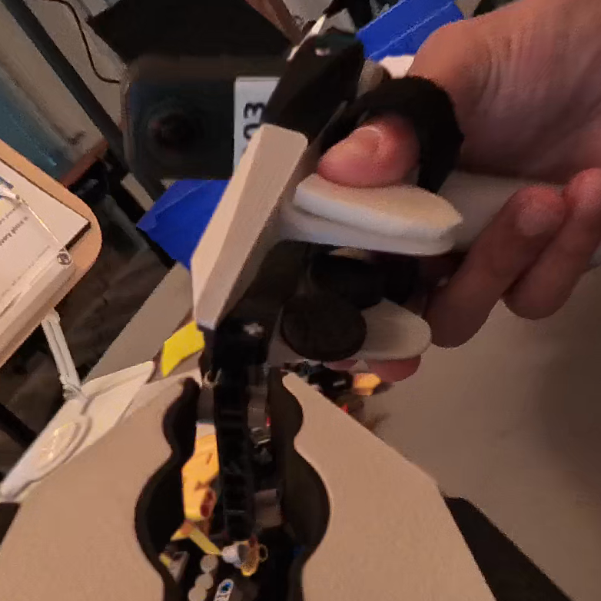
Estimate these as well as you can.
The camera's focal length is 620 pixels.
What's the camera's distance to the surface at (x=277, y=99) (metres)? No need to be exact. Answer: 0.18m
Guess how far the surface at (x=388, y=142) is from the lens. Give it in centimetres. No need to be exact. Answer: 18cm
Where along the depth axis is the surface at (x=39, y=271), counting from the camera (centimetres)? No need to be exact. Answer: 53cm
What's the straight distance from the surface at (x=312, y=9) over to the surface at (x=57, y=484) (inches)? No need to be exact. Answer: 223in
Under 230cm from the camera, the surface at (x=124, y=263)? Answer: no
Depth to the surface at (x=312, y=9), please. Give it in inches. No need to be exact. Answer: 210in
